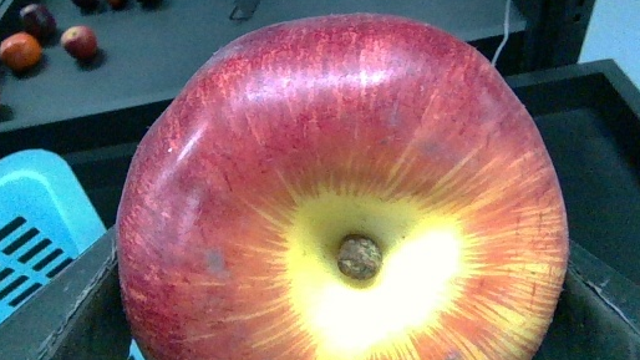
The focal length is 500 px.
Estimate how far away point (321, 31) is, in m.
0.074
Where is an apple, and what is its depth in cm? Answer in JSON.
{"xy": [348, 216], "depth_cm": 7.0}
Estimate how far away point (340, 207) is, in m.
0.069
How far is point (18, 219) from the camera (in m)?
0.317
